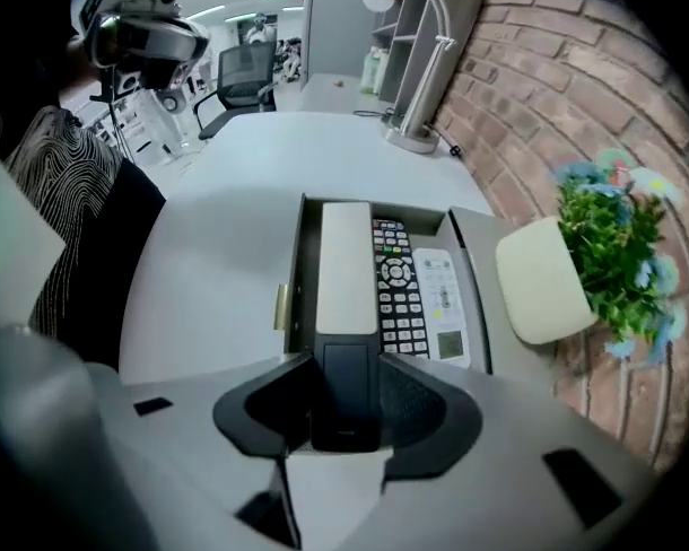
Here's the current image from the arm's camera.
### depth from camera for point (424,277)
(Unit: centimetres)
16.6

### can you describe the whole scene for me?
a gripper with black-tipped jaws is reaching over a white table towards an open box that holds remotes and a long white and black object. a planter with green leaves and blue flowers sits to the right by a brick wall, with a desk lamp further back. an office chair and some robotic-looking equipment are in the background.

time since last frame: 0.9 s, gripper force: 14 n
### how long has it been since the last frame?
it's been 0.9 s since the last frame.

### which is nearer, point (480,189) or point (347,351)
point (347,351)

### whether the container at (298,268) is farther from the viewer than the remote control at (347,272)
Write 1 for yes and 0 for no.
1

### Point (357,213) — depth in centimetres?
12.2

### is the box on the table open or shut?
it's open, so you can see what's inside.

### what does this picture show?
it's a wide-angle view from a gripper over a white table, with an open box of remotes next to a potted plant and a brick wall.

